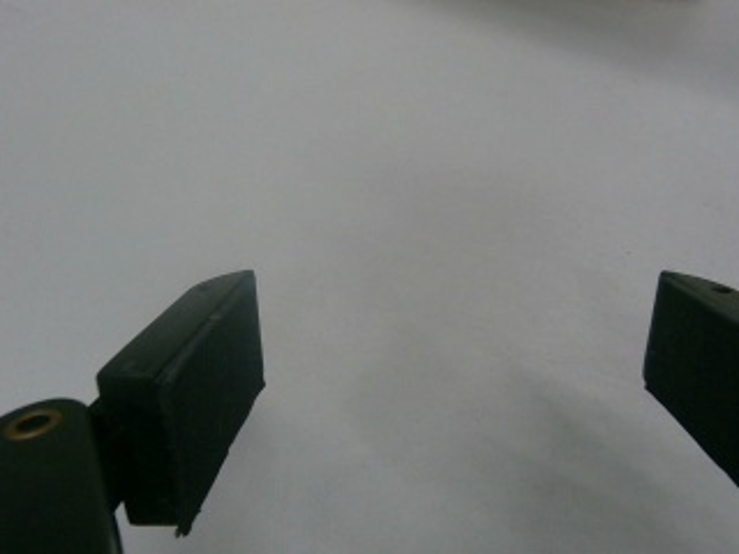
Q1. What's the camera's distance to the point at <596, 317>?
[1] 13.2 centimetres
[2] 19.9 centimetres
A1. [1] 13.2 centimetres

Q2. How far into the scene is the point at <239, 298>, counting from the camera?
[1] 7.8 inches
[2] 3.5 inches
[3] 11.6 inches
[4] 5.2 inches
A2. [2] 3.5 inches

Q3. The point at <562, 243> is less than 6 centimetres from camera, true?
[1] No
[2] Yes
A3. [1] No

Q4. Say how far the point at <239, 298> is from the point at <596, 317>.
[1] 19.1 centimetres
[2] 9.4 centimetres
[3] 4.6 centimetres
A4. [2] 9.4 centimetres

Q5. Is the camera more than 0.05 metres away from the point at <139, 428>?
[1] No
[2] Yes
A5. [2] Yes

